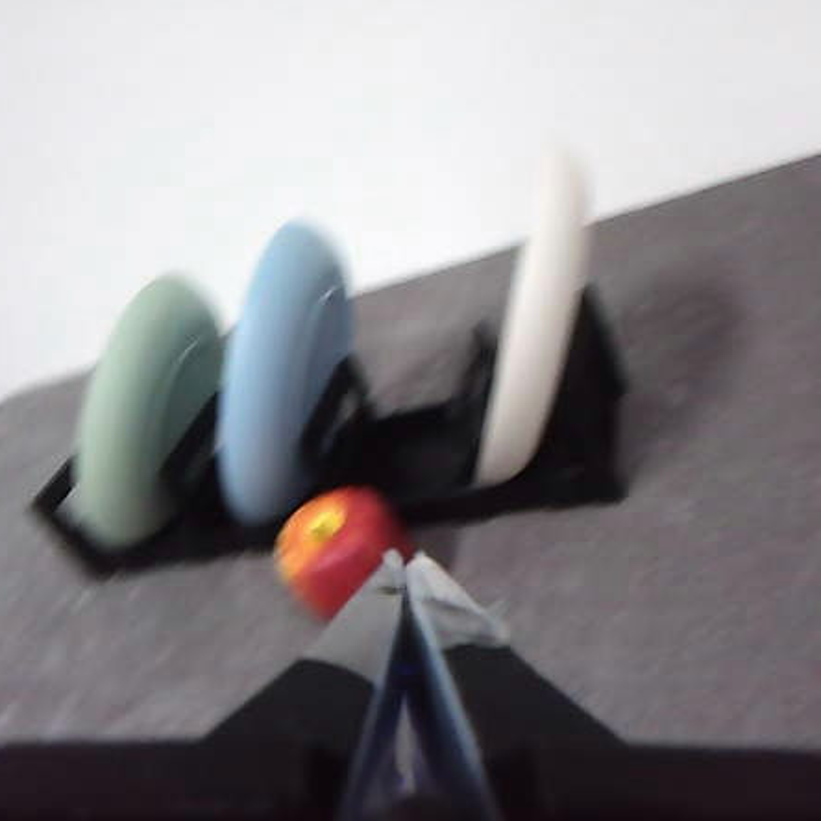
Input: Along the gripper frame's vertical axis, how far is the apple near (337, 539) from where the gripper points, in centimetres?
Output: down 14.0 cm
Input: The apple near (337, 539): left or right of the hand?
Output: left
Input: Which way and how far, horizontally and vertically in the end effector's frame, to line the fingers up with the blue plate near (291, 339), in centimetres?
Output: left 6.2 cm, down 5.0 cm
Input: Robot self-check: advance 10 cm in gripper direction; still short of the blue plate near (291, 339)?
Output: yes
